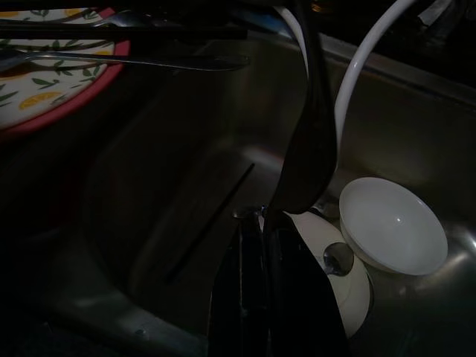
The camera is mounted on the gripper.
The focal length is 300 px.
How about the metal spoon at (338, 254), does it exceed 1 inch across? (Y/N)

Y

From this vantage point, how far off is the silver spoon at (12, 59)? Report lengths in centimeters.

around 17.0 centimeters

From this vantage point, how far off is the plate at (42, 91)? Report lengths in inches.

around 6.4 inches

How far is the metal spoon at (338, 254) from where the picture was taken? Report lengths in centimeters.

around 35.7 centimeters

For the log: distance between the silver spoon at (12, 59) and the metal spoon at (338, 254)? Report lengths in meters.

around 0.353 meters

